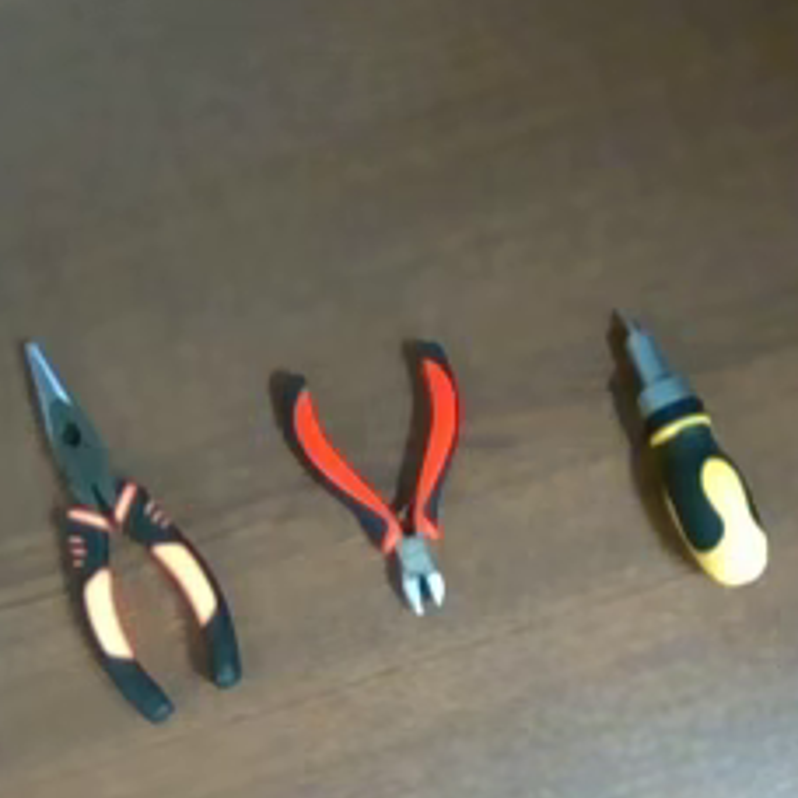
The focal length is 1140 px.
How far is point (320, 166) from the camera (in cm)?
50.5
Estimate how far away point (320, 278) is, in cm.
49.4
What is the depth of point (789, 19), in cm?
51.8
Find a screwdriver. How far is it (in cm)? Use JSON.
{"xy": [705, 488], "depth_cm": 44.6}
